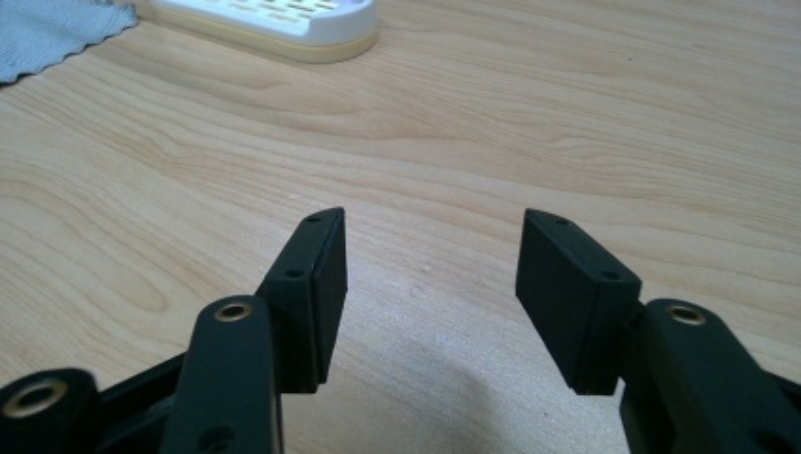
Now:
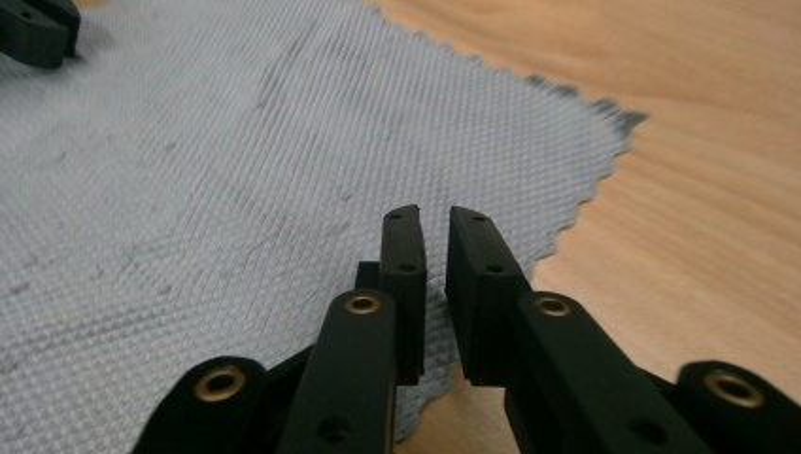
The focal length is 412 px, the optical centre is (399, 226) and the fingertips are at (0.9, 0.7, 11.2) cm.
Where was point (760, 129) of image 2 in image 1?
[472, 151]
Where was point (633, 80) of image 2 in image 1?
[381, 127]
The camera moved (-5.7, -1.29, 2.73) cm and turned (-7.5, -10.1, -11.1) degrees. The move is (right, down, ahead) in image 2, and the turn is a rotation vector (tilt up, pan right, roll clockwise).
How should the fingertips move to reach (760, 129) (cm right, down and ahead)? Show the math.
Match in image 1: (472, 151)
Lens distortion: small
With the camera's turn undone = (472, 151) rotated by (7.5, 10.1, 11.1) degrees = (574, 113)
Disparity in x = 574 - 760 = -186 px
Pixels from centre = 574 - 399 = 175 px
Depth = (focal length * move right - pixels from centre * move ahead) / disparity = (412 * (-5.7) - 175 * 2.73) / (-186) = (-2348.4 - 477.75) / (-186) = -2826.15 / (-186) = 15.2 cm
Right of the camera = (x - centre x) * depth / focal length = (760 - 399) * 15.2 / 412 = 13.3 cm
Down from the camera = (y - centre y) * depth / focal length = (129 - 226) * 15.2 / 412 = -3.6 cm
From the fingertips = (right, down, depth) - fingertips = (13.3, -3.6, 15.2) - (0.9, 0.7, 11.2) = (12.4, -4.3, 4.0) cm
Between the fingers? no
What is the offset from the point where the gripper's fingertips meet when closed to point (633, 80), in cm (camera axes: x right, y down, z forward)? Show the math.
Match in image 1: (381, 127)
Lens distortion: small
With the camera's turn undone = (381, 127) rotated by (7.5, 10.1, 11.1) degrees = (480, 72)
Disparity in x = 480 - 633 = -153 px
Pixels from centre = 480 - 399 = 81 px
Depth = (focal length * move right - pixels from centre * move ahead) / disparity = (412 * (-5.7) - 81 * 2.73) / (-153) = (-2348.4 - 221.13) / (-153) = -2569.53 / (-153) = 16.8 cm
Right of the camera = (x - centre x) * depth / focal length = (633 - 399) * 16.8 / 412 = 9.5 cm
Down from the camera = (y - centre y) * depth / focal length = (80 - 226) * 16.8 / 412 = -6.0 cm
From the fingertips = (right, down, depth) - fingertips = (9.5, -6.0, 16.8) - (0.9, 0.7, 11.2) = (8.6, -6.7, 5.6) cm
Between the fingers? no
